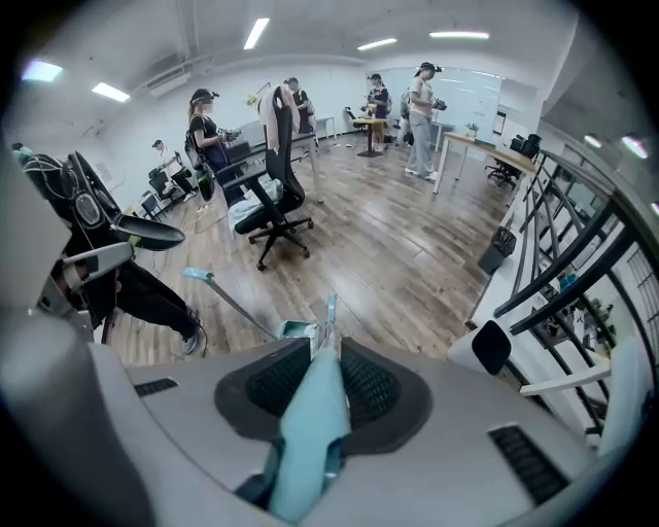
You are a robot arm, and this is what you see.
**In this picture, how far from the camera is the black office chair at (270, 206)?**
~35 in

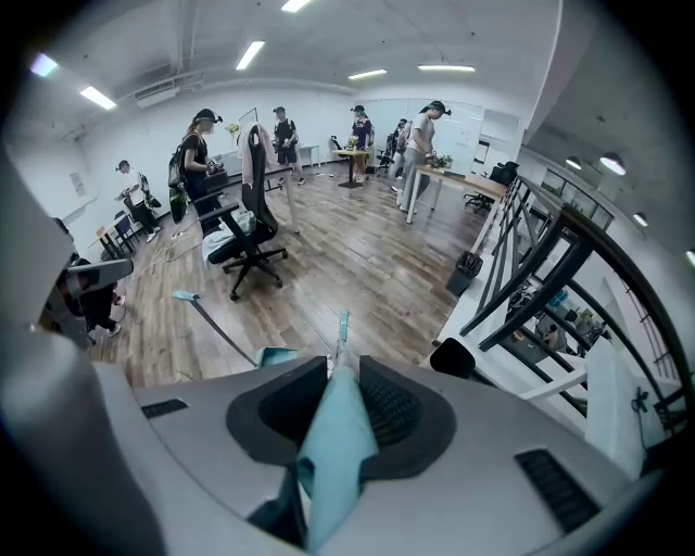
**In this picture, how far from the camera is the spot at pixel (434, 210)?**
~101 in

